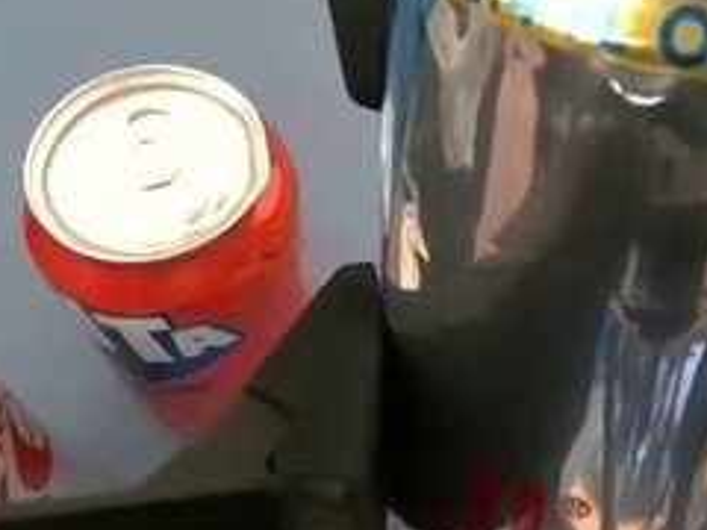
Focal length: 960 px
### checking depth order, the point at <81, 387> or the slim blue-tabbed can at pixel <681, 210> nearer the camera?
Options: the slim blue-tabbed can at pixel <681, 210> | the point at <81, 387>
the slim blue-tabbed can at pixel <681, 210>

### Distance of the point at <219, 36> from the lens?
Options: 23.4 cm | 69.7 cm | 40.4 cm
40.4 cm

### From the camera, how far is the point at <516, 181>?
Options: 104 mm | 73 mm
73 mm

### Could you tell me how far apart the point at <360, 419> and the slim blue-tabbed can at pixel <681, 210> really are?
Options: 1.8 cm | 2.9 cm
2.9 cm

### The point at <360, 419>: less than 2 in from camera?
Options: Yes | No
No

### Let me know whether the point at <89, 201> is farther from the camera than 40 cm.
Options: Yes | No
No

